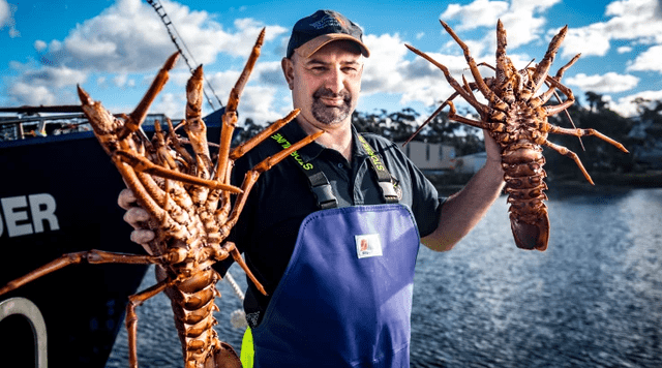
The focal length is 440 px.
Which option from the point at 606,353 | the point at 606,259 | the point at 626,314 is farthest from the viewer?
the point at 606,259

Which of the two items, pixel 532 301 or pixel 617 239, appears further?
pixel 617 239

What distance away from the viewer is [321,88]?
8.83 feet

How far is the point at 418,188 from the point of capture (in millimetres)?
3125

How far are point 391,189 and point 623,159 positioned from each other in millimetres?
62178

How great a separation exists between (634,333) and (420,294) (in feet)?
24.9

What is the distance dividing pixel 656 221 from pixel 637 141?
86.5 feet

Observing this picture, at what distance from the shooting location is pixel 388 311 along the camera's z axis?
2.53 m

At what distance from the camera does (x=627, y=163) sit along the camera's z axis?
54281mm

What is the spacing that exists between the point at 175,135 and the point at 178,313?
81cm

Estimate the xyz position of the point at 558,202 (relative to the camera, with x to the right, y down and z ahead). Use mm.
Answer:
(23065, 1839, 44844)

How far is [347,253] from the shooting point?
247cm

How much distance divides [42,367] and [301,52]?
4.36m

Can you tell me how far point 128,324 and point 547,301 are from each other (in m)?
19.4

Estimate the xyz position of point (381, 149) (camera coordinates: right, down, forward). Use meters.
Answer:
(0.35, -0.24, 3.06)

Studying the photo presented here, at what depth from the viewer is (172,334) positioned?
572 inches

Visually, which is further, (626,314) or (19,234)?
(626,314)

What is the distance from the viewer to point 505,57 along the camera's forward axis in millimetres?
2818

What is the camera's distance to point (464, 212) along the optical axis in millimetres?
3057

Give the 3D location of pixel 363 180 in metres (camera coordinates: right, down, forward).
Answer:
(0.20, -0.02, 2.76)

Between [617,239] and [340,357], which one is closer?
[340,357]

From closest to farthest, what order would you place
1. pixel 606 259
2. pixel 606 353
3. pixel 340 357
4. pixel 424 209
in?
1. pixel 340 357
2. pixel 424 209
3. pixel 606 353
4. pixel 606 259

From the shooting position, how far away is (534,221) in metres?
2.89
